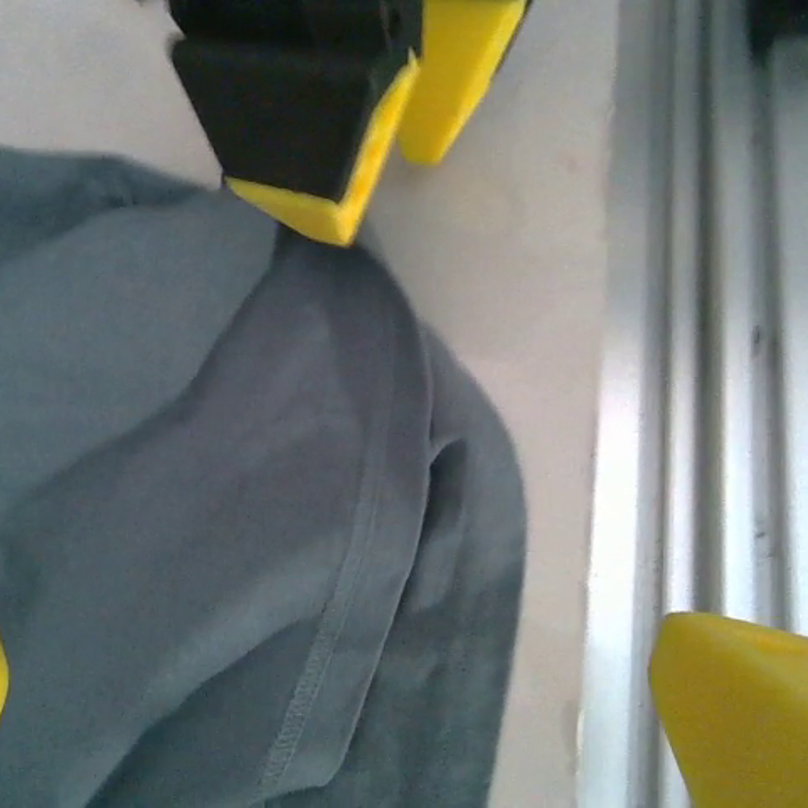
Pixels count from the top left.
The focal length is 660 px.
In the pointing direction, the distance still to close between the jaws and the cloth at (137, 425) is 15.3 centimeters.
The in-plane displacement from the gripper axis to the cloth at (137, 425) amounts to 7.0 centimeters to the left and 4.4 centimeters down.
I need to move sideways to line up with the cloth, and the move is 7.0 centimeters to the left.
